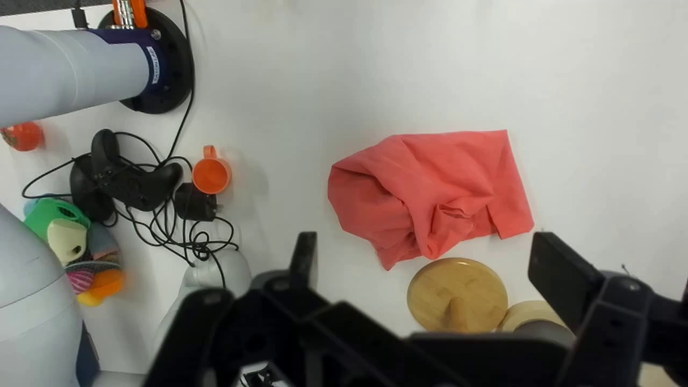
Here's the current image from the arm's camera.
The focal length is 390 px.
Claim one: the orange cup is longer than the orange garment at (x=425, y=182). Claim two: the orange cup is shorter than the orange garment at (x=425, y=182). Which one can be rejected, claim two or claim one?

claim one

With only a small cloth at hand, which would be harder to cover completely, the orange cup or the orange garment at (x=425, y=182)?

the orange garment

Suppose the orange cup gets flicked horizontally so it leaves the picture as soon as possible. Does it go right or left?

left

